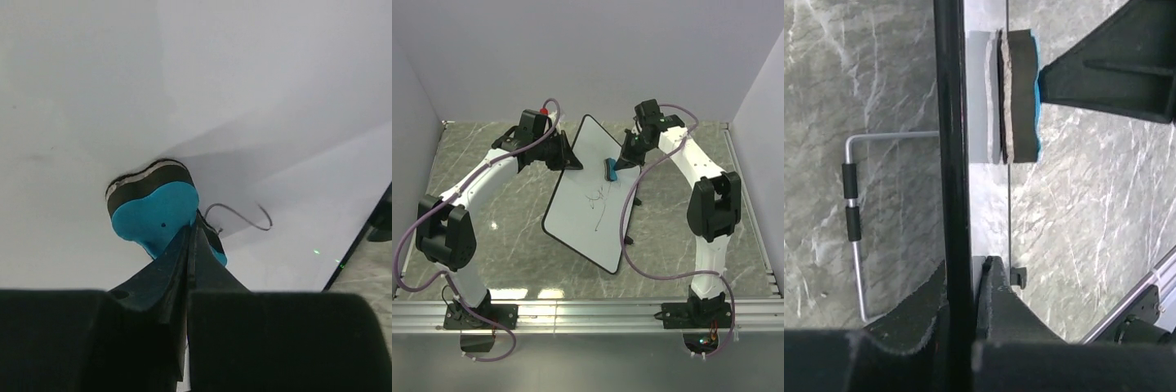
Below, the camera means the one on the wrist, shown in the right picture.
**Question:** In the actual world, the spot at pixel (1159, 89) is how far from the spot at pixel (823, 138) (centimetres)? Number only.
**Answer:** 22.2

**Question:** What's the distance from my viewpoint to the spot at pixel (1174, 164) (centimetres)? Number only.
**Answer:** 63.6

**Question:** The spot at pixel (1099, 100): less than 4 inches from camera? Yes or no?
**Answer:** No

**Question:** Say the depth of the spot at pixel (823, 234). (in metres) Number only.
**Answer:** 0.302

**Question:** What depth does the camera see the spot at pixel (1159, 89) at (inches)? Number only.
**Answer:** 8.0

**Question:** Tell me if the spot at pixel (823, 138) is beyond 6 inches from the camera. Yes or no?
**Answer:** Yes

